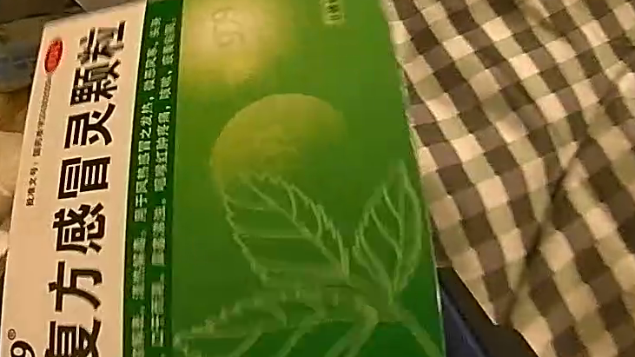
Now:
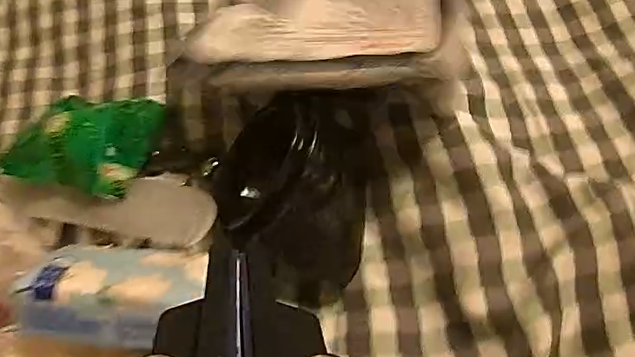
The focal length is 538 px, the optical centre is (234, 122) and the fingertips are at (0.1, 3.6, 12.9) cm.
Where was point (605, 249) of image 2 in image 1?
out of view
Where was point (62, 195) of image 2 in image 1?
out of view
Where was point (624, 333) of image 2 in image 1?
[447, 30]
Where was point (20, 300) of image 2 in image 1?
out of view
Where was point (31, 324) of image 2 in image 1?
out of view
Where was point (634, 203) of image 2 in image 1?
out of view
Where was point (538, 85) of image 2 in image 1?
out of view
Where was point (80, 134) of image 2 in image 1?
out of view
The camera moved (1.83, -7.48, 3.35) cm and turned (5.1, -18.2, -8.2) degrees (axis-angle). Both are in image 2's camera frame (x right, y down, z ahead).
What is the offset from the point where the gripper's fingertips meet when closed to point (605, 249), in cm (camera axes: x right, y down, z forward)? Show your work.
Same point in image 1: out of view, so can't triangulate
Depth: about 15.5 cm
Right of the camera: about 13.3 cm
Down from the camera: about 4.6 cm
From the fingertips = (right, down, depth) - fingertips = (13.3, 4.6, 15.5) - (0.1, 3.6, 12.9) = (13.2, 1.0, 2.6) cm
Between the fingers? no
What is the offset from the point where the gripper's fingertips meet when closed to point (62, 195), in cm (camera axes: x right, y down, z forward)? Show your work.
Same point in image 1: out of view, so can't triangulate
Depth: about 23.0 cm
Right of the camera: about -7.7 cm
Down from the camera: about 3.3 cm
From the fingertips = (right, down, depth) - fingertips = (-7.7, 3.3, 23.0) - (0.1, 3.6, 12.9) = (-7.8, -0.3, 10.1) cm
Between the fingers? no
